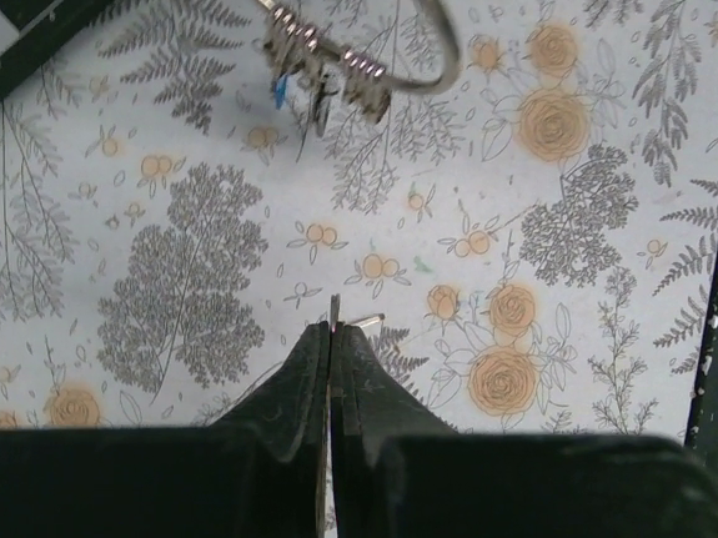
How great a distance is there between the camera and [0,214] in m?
0.282

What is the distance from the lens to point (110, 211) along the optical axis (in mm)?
287

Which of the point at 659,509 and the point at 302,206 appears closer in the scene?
the point at 659,509

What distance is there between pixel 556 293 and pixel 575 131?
0.092 meters

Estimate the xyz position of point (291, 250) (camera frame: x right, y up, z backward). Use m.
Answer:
(-0.037, 0.010, -0.295)

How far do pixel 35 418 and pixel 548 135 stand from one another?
325 mm

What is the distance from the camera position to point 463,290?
0.993 ft

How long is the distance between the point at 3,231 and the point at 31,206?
21 millimetres

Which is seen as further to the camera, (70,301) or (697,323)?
(697,323)

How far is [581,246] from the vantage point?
1.006ft

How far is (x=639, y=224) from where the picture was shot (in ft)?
1.013

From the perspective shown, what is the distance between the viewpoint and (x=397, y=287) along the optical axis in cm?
30.0

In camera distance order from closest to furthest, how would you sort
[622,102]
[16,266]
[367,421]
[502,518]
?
1. [502,518]
2. [367,421]
3. [16,266]
4. [622,102]

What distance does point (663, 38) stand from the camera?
0.306 m

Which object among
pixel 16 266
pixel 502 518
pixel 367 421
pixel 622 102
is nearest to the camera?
pixel 502 518

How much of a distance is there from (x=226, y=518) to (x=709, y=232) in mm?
352

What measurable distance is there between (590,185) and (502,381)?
121 mm

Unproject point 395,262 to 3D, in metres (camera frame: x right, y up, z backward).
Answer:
(0.020, 0.003, -0.299)

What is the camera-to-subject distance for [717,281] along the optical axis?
31.3 cm

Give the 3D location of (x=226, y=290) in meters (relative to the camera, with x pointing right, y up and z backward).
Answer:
(-0.073, -0.012, -0.293)

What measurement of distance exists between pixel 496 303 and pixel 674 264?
0.107 meters

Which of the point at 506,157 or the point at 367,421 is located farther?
the point at 506,157

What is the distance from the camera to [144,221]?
28.8 centimetres
